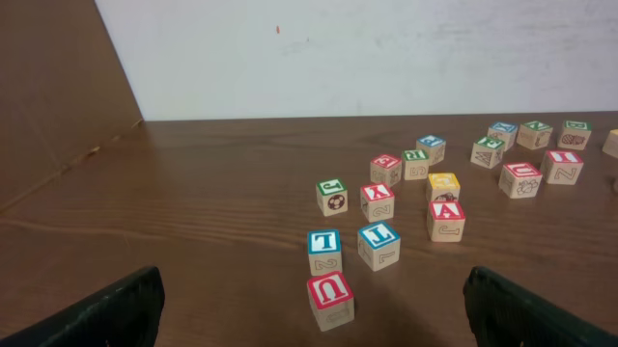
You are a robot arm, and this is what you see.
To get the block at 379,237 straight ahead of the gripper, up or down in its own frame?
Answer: down
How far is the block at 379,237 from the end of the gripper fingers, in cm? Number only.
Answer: 21.0
